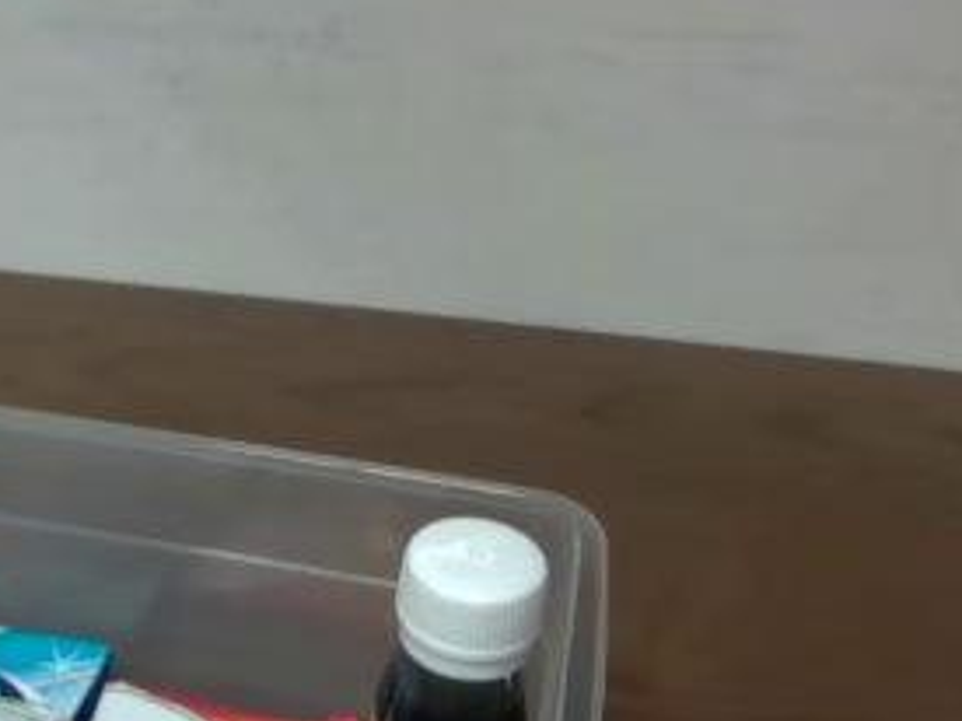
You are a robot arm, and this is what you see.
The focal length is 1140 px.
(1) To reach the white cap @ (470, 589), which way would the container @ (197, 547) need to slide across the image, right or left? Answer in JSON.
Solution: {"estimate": "right"}
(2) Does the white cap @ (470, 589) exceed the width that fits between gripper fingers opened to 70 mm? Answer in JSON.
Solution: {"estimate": false}
